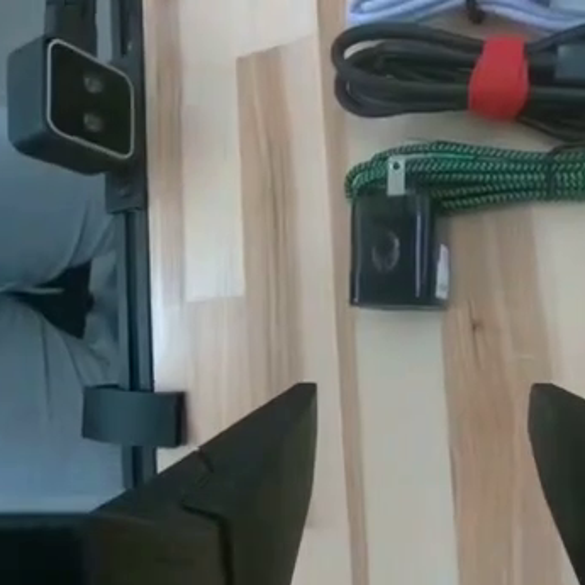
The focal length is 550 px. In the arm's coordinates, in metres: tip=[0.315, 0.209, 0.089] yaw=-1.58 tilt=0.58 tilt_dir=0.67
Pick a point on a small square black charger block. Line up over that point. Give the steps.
Small square black charger block: at (397, 255)
Where the gripper would land: (507, 380)
Offset right in the image ≈ -0.031 m
Offset up in the image ≈ 0.043 m
Image right, in the arm's axes = (cos(yaw), sin(yaw)) = (cos(-1.58), sin(-1.58)) = (-0.009, -1.000)
Image up, in the arm's axes = (-sin(yaw), cos(yaw)) = (1.000, -0.009)
Move = offset right · image right + offset up · image up = -0.031 · (-0.009, -1.000) + 0.043 · (1.000, -0.009) = (0.043, 0.031) m
New position = tip + move = (0.315, 0.209) + (0.043, 0.031) = (0.358, 0.240) m
Distance to move = √(0.043² + 0.031²) = 0.053 m
Already lined up (within 0.02 m)? 0.053 ≥ 0.02, so no
